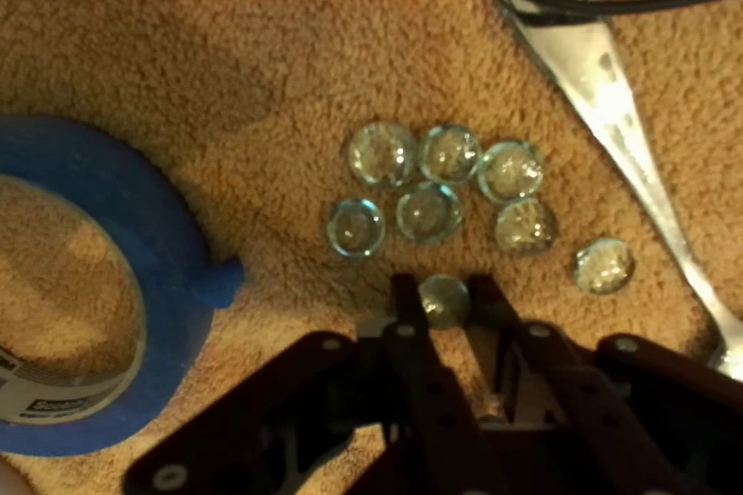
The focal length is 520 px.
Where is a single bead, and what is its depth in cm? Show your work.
Position in the image: (603, 266)
Edges: (574, 266), (634, 266)
Span in the image = 634 - 574 = 60 px
Physical span ≈ 1.8 cm
Distance from the camera = focal length * physical span / span in the image = 520 * 1.8 / 60 = 15.6 cm
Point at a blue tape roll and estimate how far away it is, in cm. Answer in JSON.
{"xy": [170, 225], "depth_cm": 14.8}
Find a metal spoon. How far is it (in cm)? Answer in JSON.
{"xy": [630, 151], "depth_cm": 15.0}
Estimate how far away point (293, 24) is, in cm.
14.2
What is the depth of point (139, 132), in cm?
15.3
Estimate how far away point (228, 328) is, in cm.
17.7
